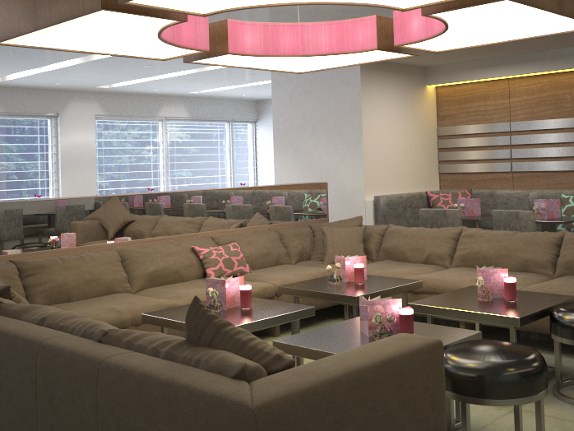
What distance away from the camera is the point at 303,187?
21.0 feet

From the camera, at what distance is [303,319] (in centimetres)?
564

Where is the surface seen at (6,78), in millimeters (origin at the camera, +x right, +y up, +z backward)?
(-3969, 1941, -10329)

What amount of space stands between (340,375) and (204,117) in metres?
12.1

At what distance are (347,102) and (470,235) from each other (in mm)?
2330

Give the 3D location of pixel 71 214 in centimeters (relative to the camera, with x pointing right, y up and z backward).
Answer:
(-141, 1, -487)

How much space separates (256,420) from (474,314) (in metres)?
2.17

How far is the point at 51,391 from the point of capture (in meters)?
2.43

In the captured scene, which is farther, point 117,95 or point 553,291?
point 117,95

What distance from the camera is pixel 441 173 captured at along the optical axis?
25.8ft

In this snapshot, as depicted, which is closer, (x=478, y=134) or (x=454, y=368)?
(x=454, y=368)

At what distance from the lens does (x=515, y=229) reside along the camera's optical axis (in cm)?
568

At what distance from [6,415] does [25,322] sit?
0.34m

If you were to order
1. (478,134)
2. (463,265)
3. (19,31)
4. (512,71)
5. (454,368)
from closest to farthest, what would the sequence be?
(454,368) < (19,31) < (463,265) < (512,71) < (478,134)

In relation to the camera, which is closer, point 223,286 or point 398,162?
point 223,286

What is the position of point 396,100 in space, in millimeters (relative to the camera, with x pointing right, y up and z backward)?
(1122, 1170, -7319)

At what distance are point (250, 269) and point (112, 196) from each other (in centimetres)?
111

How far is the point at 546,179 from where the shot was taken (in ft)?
22.9

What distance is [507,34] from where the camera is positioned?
13.6 ft

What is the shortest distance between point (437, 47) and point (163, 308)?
7.71 ft

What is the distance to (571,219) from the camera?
590 centimetres

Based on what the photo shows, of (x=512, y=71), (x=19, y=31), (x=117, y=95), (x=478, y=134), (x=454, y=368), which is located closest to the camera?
(x=454, y=368)

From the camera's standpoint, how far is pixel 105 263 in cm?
473
